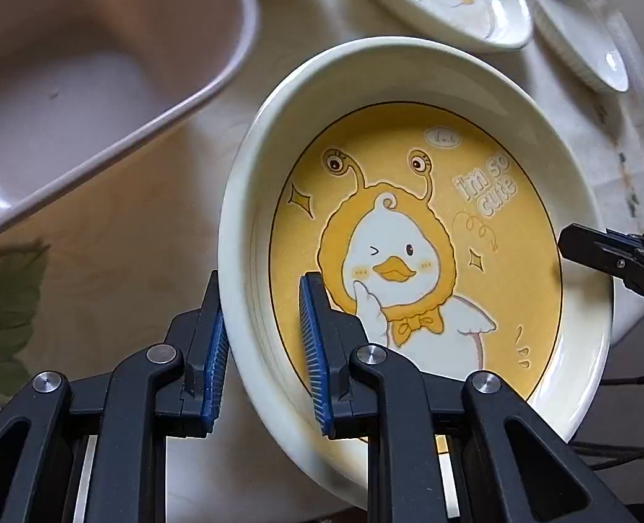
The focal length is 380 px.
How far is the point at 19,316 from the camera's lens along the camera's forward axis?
13.1 centimetres

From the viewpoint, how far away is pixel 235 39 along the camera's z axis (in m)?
0.119

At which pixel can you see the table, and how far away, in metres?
(93, 253), 0.149 metres

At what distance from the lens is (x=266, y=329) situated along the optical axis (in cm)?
12.0

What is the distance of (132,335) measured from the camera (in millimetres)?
150

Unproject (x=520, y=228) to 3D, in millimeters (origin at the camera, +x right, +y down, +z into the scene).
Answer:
(101, -12, 175)

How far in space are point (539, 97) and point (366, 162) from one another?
0.739 ft

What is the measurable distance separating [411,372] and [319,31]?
208 millimetres

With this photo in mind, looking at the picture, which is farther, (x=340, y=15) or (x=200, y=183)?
(x=340, y=15)

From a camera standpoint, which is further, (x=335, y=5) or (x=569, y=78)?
(x=569, y=78)

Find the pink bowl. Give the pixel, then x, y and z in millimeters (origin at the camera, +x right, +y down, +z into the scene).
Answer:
[44,80], at (-145, -90, 144)

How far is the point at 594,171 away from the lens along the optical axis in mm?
278

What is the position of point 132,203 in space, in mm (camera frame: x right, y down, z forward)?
(-87, -24, 159)

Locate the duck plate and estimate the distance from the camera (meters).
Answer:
(416,241), 0.154 meters

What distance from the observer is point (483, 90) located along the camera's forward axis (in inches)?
6.35

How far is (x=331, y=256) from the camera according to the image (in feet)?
0.458

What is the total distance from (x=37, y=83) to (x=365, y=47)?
16.8cm

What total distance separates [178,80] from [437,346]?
16.9 cm

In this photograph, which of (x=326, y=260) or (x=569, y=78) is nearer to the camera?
(x=326, y=260)

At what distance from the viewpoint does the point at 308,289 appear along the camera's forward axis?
0.114 m
